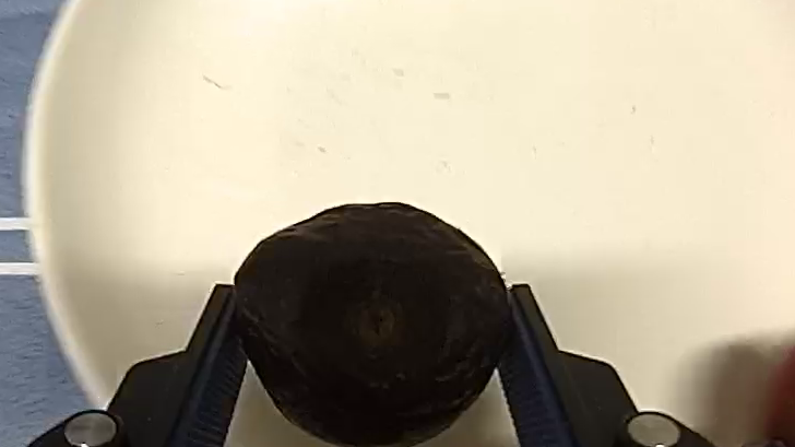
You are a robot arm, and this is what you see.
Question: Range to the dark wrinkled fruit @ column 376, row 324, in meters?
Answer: 0.103m

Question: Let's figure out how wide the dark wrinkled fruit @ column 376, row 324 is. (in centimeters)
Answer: 4.4cm

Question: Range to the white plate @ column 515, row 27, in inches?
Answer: 8.3in

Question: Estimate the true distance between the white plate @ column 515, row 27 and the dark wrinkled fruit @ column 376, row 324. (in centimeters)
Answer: 13.3cm

